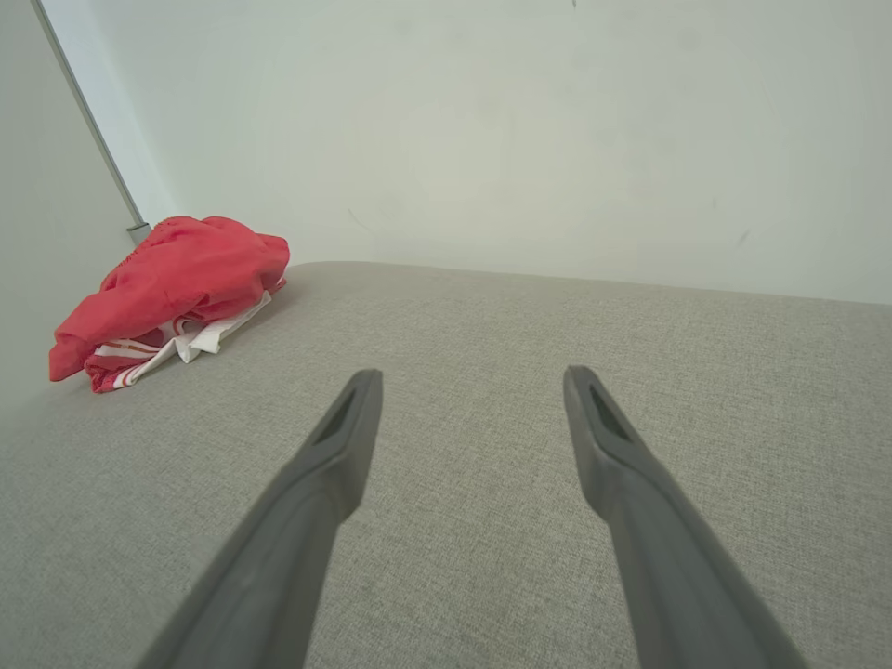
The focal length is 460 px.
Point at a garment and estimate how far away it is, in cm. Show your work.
Position in the image: (174, 287)
Edge pixels: (49, 361), (257, 233)
Size in pixels = sqrt((257 - 49)^2 + (361 - 233)^2) = 244 px
Real size ≈ 21.0 cm
Depth = focal length * real size / size in pixels = 460 * 21.0 / 244 = 39.6 cm
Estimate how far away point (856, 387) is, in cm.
24.6
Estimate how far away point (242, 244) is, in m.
0.441
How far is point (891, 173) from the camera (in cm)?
41.6
